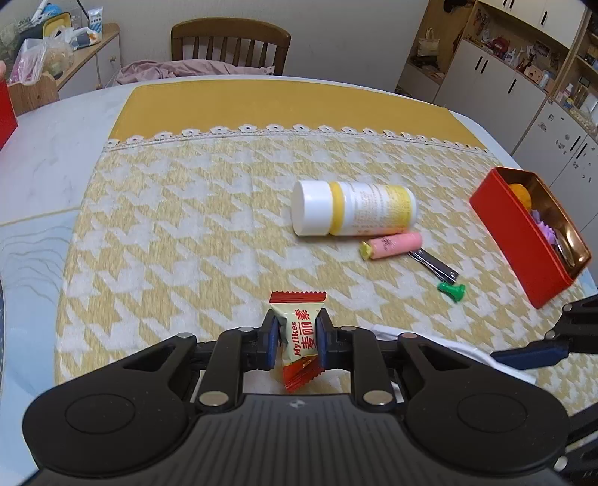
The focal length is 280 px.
the jar at 322,208 width estimate: 1.7 in
the pink tube distance from lens: 9.1 in
d(the pink tube at 391,245, the red-and-gold candy wrapper at 299,307): 4.8 in
less depth (the red-and-gold candy wrapper vs the jar at 322,208): the red-and-gold candy wrapper
